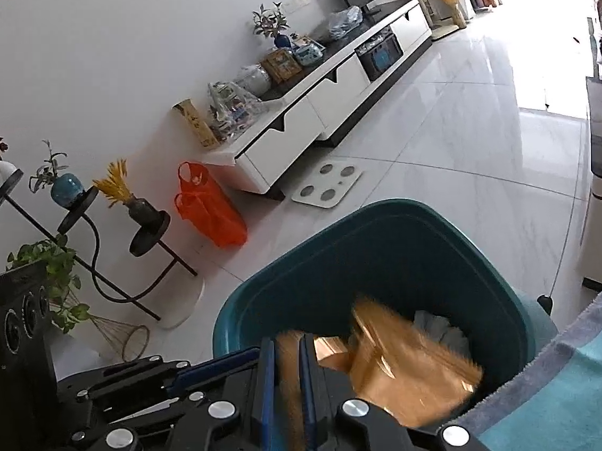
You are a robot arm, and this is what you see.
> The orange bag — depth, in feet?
It's about 4.4 feet away.
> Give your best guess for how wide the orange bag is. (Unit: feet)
That'd be about 0.7 feet.
